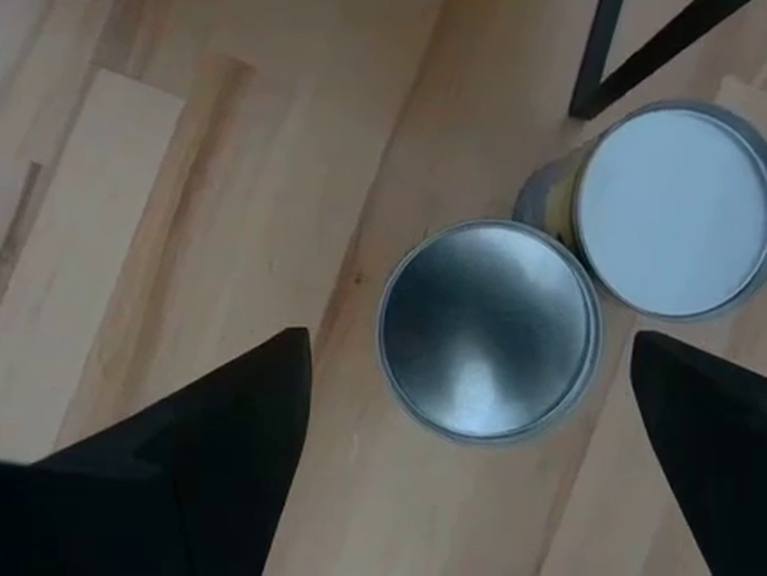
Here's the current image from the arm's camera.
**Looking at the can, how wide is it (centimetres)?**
7 centimeters.

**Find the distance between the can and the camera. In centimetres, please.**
17 centimeters.

